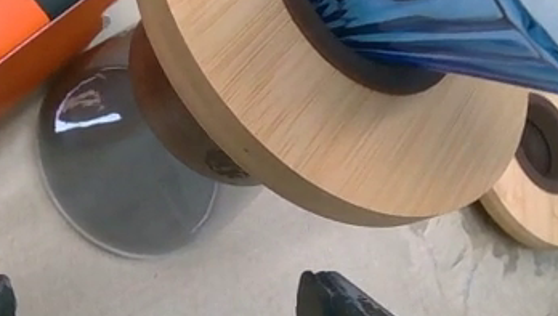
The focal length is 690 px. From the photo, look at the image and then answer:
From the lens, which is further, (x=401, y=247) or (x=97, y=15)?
(x=401, y=247)

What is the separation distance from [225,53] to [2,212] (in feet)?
0.467

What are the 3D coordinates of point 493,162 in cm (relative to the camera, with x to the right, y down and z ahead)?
(5.4, 0.1, 18.2)

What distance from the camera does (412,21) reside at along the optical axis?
134 millimetres

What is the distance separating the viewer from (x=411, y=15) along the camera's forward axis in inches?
5.23

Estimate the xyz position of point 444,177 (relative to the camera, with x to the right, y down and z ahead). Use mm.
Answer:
(39, 5, 169)

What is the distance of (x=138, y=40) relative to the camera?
0.202 metres

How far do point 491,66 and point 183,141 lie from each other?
9.7 centimetres

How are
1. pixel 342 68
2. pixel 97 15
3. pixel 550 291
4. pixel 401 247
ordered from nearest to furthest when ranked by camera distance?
pixel 342 68
pixel 97 15
pixel 401 247
pixel 550 291

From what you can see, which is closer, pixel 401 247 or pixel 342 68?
pixel 342 68

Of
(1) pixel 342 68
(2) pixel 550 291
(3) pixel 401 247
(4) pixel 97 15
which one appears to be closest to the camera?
(1) pixel 342 68

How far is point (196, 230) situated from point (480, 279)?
0.567ft

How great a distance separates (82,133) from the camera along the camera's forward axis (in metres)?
0.257

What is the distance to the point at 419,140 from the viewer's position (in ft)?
0.550

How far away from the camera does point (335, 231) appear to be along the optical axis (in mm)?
332

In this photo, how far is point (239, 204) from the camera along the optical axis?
0.304m

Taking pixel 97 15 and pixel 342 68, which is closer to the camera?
pixel 342 68

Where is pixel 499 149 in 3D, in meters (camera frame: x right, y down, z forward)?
(0.056, -0.002, 0.184)

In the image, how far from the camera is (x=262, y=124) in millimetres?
141

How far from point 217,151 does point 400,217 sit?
0.197 ft

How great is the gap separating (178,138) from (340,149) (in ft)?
0.208

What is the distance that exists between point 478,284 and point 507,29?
0.958 feet

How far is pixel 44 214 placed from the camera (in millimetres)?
252
